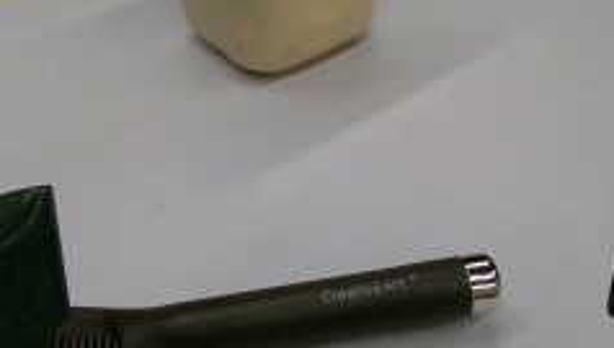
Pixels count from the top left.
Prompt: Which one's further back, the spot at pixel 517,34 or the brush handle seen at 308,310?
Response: spot at pixel 517,34

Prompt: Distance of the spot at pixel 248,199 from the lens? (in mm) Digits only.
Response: 219

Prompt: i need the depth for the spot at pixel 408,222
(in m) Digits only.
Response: 0.208

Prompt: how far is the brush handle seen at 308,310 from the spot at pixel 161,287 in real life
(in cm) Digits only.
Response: 5.7

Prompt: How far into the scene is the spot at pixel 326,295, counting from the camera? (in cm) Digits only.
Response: 16.5

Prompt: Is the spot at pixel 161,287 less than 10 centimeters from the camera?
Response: No.

